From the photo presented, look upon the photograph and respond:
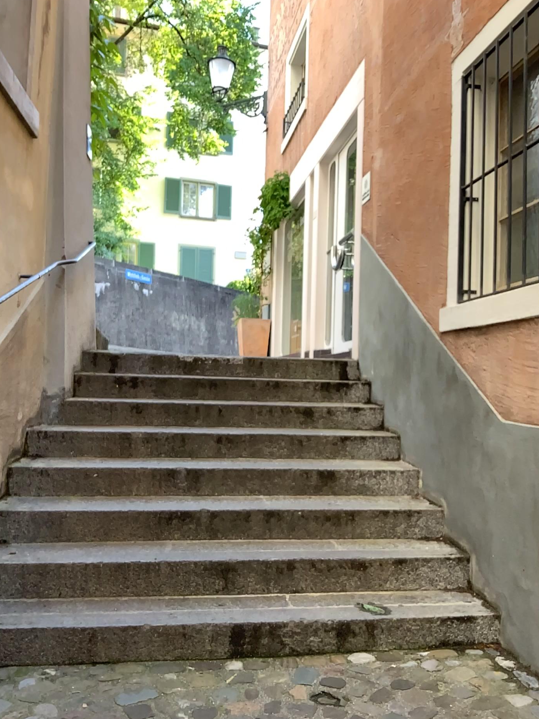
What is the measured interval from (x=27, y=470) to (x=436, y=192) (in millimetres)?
2745

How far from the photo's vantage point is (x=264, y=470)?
3.64 metres

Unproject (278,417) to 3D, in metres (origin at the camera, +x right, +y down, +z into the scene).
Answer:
(0.06, 0.39, 4.19)

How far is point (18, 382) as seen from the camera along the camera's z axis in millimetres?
3367

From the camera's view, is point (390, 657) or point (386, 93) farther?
point (386, 93)

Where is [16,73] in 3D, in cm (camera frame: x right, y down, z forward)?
(-139, -157, 345)

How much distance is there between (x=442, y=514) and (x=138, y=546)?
1.60m

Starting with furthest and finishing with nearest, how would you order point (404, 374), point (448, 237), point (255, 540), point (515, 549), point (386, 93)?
point (386, 93) > point (404, 374) > point (448, 237) > point (255, 540) > point (515, 549)

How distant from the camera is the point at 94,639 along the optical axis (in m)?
2.49

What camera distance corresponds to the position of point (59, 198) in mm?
3943

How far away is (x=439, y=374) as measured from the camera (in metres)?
3.43

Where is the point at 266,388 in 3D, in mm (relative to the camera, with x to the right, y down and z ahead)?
(-16, 210, 4512)

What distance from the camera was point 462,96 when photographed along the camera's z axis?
3323mm

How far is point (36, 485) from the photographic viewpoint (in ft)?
10.9

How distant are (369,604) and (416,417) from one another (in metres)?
1.31

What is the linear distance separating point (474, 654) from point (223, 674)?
1.03 m

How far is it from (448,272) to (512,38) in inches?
44.8

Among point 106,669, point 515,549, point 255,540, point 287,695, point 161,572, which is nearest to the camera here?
point 287,695

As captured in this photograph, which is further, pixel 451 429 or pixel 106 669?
pixel 451 429

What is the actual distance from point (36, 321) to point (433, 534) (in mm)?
2470

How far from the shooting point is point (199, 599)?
274 cm

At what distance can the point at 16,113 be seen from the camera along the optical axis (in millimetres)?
3224
